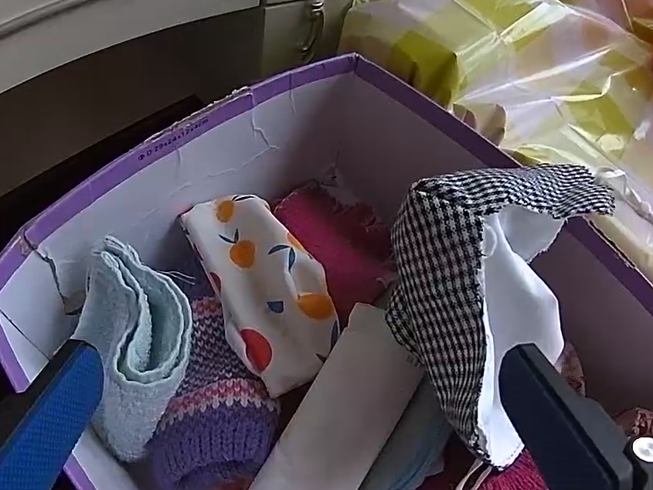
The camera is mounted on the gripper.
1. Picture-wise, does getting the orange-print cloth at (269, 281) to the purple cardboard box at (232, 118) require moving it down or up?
up
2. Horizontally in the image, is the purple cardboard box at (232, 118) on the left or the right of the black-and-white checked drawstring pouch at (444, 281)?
left
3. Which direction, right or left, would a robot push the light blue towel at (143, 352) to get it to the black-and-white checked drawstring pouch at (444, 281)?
right
